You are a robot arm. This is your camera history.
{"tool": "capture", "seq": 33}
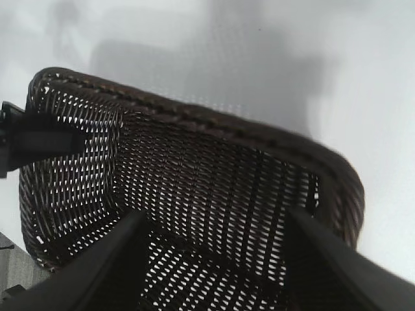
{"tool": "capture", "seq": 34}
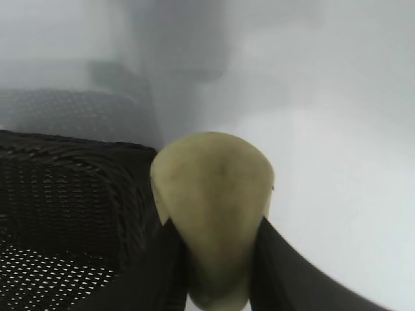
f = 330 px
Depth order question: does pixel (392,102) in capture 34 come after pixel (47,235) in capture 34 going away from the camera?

No.

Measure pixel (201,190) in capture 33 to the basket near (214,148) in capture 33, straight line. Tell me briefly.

~4.7 cm

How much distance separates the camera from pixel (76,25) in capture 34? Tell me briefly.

Somewhere near 31.3 cm.

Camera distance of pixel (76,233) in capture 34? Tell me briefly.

About 34.8 cm from the camera.

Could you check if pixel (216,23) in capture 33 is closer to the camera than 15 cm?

No.

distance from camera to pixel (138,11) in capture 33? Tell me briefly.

Roughly 39.0 cm from the viewpoint.

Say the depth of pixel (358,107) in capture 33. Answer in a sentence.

That's 28.5 cm.

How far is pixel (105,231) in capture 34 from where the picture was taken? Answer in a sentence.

That's 33.5 cm.

